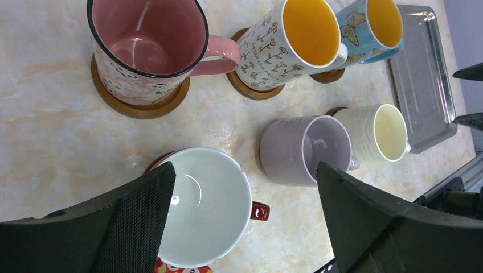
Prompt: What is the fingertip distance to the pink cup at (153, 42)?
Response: 218mm

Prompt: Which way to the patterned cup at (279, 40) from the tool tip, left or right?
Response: Right

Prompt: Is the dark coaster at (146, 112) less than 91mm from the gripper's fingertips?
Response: No

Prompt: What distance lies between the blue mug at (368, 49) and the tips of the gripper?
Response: 301mm

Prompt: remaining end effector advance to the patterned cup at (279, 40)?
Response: 158mm

